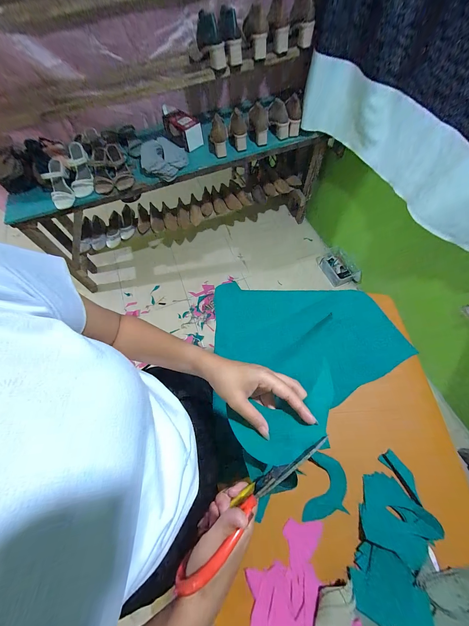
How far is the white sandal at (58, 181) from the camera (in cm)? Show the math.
Edges: (50, 159), (71, 207)
Physical span ≈ 23.5 cm
Span in pixels = √((71 − 50)² + (207 − 159)²) = 52 px
Focal length ≈ 220 px
Depth = focal length × physical span / span in pixels = 220 × 23.5 / 52 = 99.4 cm
